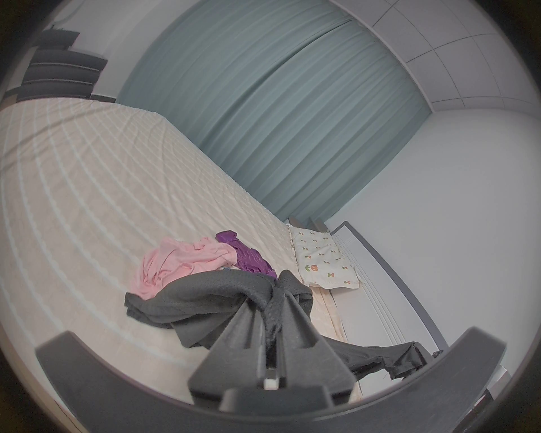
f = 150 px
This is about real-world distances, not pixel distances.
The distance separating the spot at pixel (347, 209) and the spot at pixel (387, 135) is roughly 3.4 ft.
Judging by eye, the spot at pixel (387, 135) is 4.2 ft from the camera.
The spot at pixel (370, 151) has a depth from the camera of 4.5 ft.
